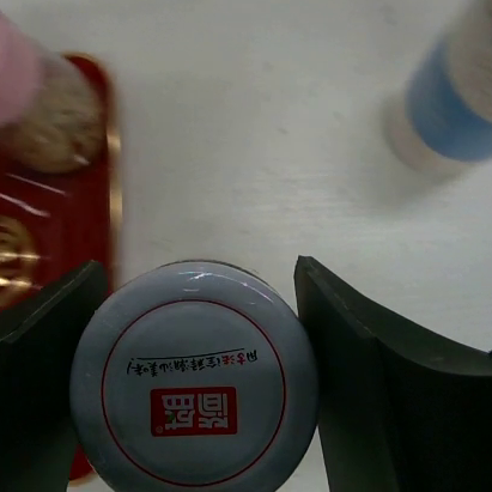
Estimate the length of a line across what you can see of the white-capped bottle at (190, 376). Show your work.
Physical size ≈ 5.3 cm
Opposite edges: (71, 376), (316, 376)
Size in the image = 316 − 71 = 245 px
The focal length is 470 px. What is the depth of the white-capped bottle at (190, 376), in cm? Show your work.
Depth = focal length × physical size / size in the image = 470 × 5.3 / 245 = 10.2 cm
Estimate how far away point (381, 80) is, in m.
0.273
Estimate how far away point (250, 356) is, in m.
0.102
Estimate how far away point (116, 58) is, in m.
0.295
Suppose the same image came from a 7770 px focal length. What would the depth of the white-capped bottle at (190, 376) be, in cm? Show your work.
Depth = focal length × physical size / size in the image = 7770 × 5.3 / 245 = 168.1 cm
